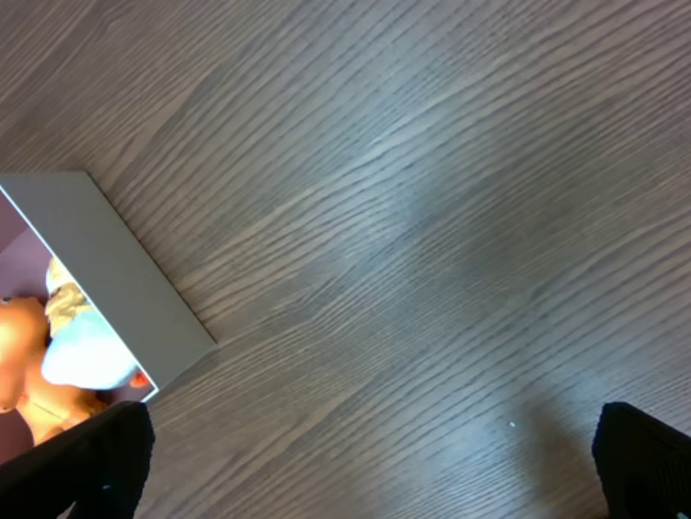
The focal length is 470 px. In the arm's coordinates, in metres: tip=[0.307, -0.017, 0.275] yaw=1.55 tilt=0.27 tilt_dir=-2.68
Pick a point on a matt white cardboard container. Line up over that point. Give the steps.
Matt white cardboard container: at (26, 218)
Where the gripper would land: (412, 234)
Offset right in the picture ≈ -0.264 m
Offset up in the picture ≈ 0.016 m
Picture right, in the arm's axes = (cos(yaw), sin(yaw)) = (cos(1.55), sin(1.55)) = (0.021, 1.000)
Picture up, in the arm's axes = (-sin(yaw), cos(yaw)) = (-1.000, 0.021)
Move = offset right × picture right + offset up × picture up = -0.264 × (0.021, 1.000) + 0.016 × (-1.000, 0.021) = (-0.022, -0.264) m
New position = tip + move = (0.307, -0.017) + (-0.022, -0.264) = (0.285, -0.281) m
Length of the move = √((-0.022)² + (-0.264)²) = 0.265 m
Already lined up (within 0.02 m)? 0.265 ≥ 0.02, so no
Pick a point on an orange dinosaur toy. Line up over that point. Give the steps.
Orange dinosaur toy: at (0, 333)
Where the gripper would land: (412, 234)
Offset right in the picture ≈ -0.341 m
Offset up in the picture ≈ -0.087 m
Picture right, in the arm's axes = (cos(yaw), sin(yaw)) = (cos(1.55), sin(1.55)) = (0.021, 1.000)
Picture up, in the arm's axes = (-sin(yaw), cos(yaw)) = (-1.000, 0.021)
Move = offset right × picture right + offset up × picture up = -0.341 × (0.021, 1.000) + (-0.087) × (-1.000, 0.021) = (0.080, -0.343) m
New position = tip + move = (0.307, -0.017) + (0.080, -0.343) = (0.387, -0.360) m
Length of the move = √(0.080² + (-0.343)²) = 0.352 m
Already lined up (within 0.02 m)? 0.352 ≥ 0.02, so no
